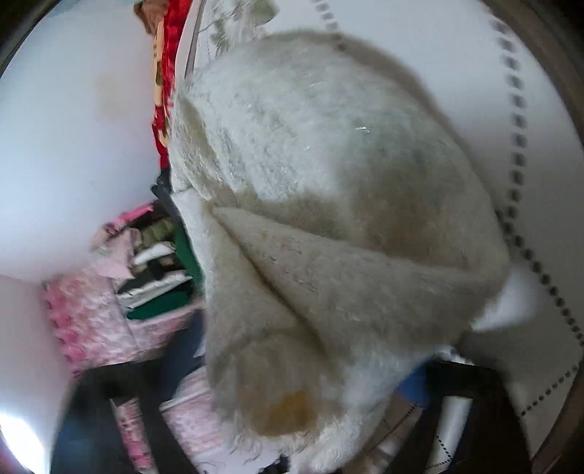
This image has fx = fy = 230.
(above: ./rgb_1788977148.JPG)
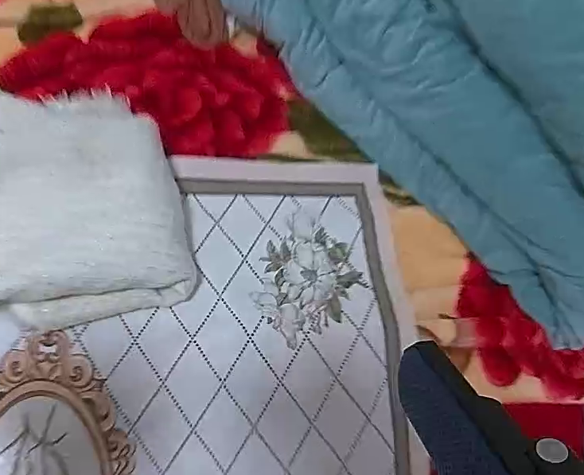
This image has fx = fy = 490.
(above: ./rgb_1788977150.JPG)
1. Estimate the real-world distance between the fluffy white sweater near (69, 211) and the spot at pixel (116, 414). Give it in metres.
0.22 m.
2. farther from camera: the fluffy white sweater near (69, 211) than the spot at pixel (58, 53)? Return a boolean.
False
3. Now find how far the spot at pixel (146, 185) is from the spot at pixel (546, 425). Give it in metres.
0.58 m.
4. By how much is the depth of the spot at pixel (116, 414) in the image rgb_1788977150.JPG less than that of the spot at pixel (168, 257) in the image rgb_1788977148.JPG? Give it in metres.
1.10 m.
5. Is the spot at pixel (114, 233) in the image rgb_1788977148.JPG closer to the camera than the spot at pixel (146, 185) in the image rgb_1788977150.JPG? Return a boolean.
False
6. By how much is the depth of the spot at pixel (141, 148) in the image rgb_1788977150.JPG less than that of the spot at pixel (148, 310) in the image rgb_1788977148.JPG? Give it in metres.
1.01 m.
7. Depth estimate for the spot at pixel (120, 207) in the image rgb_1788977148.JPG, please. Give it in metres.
1.34 m.
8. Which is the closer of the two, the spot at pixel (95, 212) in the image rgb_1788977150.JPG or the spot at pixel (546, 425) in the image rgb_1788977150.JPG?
The spot at pixel (95, 212) in the image rgb_1788977150.JPG.
